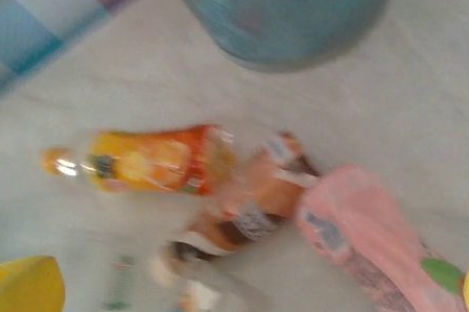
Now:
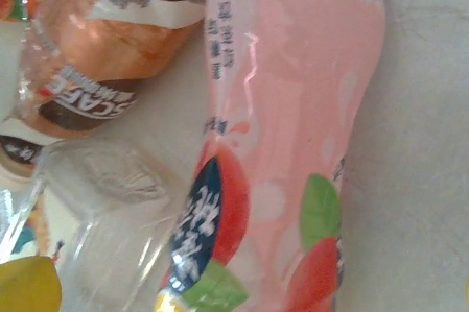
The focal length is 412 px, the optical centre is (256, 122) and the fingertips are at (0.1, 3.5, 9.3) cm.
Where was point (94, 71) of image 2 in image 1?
[265, 206]
